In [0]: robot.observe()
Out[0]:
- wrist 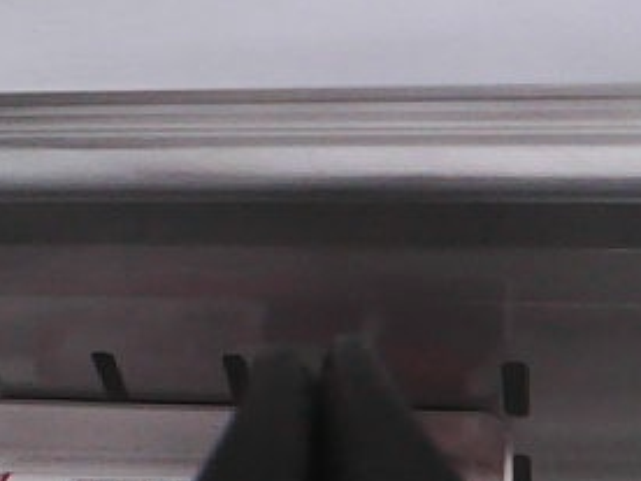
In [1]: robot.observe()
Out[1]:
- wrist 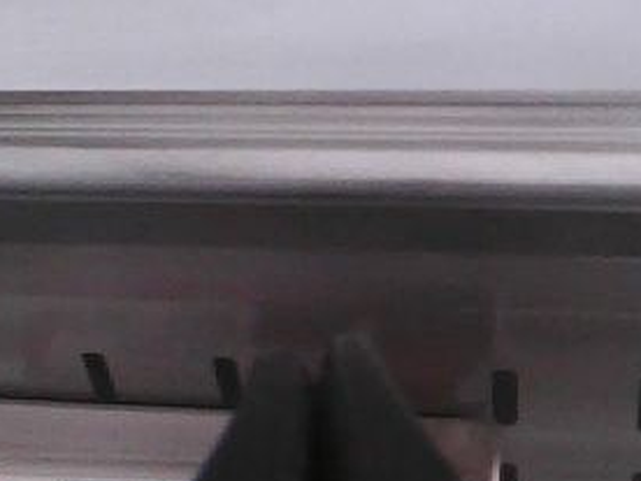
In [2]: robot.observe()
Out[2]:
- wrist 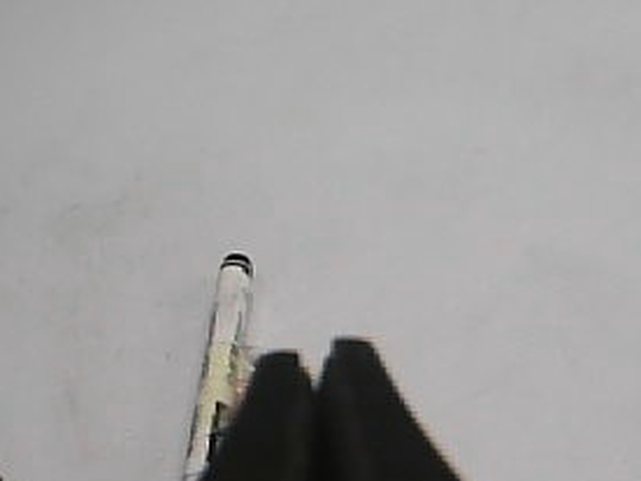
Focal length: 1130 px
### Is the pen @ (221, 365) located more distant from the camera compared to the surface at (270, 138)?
no

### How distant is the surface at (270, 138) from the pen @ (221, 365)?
about 155 millimetres

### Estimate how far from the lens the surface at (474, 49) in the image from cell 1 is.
about 207 millimetres

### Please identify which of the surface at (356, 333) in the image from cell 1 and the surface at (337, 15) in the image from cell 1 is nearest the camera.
the surface at (337, 15) in the image from cell 1

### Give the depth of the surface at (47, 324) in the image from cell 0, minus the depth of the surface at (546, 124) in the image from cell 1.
123 millimetres

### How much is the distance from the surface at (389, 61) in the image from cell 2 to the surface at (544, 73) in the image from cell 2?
about 91 millimetres

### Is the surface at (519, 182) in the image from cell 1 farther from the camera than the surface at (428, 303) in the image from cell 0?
no

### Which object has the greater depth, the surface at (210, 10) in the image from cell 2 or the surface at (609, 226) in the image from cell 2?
the surface at (210, 10) in the image from cell 2

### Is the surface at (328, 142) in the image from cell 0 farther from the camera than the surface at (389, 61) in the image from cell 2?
no

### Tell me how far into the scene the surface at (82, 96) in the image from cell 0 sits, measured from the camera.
about 221 millimetres

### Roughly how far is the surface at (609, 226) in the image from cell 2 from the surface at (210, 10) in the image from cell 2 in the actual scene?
about 329 millimetres

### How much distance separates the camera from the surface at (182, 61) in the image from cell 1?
about 217 millimetres

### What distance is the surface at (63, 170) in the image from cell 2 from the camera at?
about 654 millimetres

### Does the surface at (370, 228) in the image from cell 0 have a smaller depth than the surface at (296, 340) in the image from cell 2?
yes

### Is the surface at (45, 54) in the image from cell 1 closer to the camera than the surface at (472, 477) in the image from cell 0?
yes

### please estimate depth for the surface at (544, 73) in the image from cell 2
about 528 millimetres

